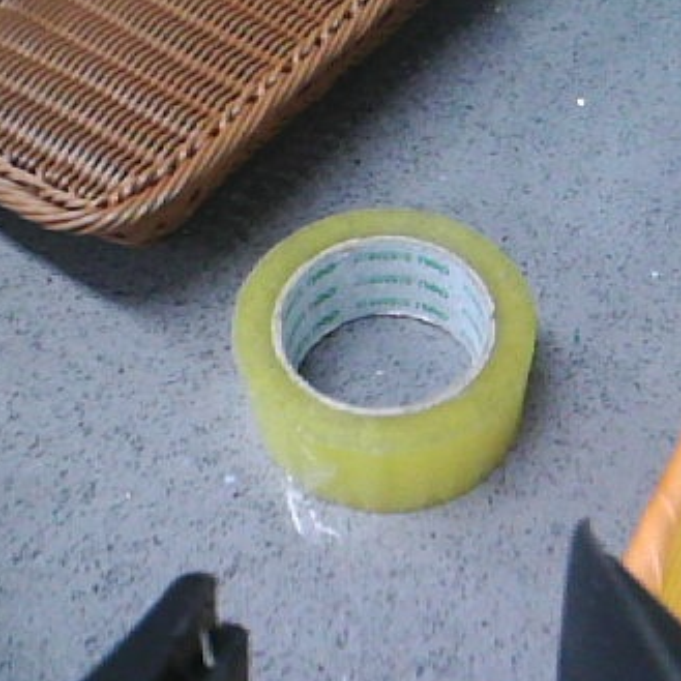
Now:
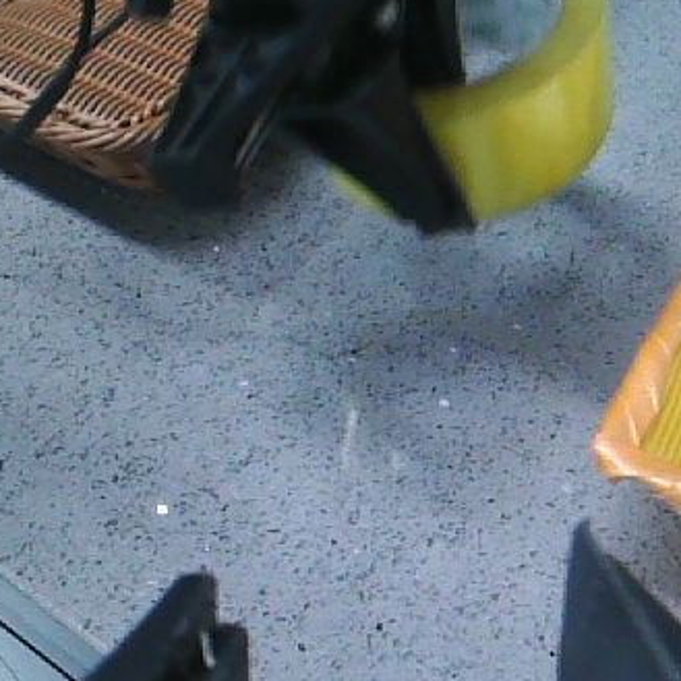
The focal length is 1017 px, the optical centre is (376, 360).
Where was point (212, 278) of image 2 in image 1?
[197, 352]
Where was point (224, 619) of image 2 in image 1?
on the gripper
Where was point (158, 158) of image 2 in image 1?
moved
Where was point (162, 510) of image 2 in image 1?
hidden
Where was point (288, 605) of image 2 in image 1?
out of view
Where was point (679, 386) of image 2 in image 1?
out of view
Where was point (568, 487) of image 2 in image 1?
hidden
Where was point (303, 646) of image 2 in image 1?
out of view
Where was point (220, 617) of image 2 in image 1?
on the gripper
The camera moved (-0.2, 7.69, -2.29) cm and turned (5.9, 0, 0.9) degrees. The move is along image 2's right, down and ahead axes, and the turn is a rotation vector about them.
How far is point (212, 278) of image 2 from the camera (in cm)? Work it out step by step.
In image 1: (197, 352)
Lens distortion: small
Corrected for the turn = (197, 352) rotated by (-5.9, 0, -0.9) degrees = (197, 460)
Parallax in y = 460 − 278 = 182 px
Pixels from centre = 460 − 360 = 100 px
Depth = (focal length × move down − pixels from centre × move ahead) ÷ parallax = (1017 × 7.69 − 100 × (-2.29)) ÷ 182 = (7820.73 − (-229)) ÷ 182 = 8049.73 ÷ 182 = 44.2 cm
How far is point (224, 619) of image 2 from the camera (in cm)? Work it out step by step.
In image 1: it moves with the camera, so can't triangulate
Estimated depth ≈ 9.8 cm
